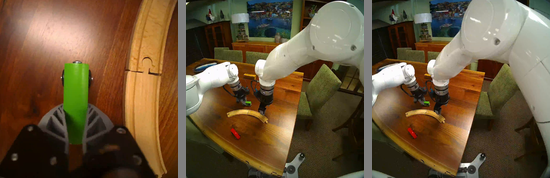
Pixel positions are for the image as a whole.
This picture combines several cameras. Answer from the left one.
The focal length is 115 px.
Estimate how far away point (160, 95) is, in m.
0.131
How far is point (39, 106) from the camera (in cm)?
13.6
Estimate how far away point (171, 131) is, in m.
0.132
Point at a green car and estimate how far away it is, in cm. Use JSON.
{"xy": [75, 88], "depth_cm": 10.4}
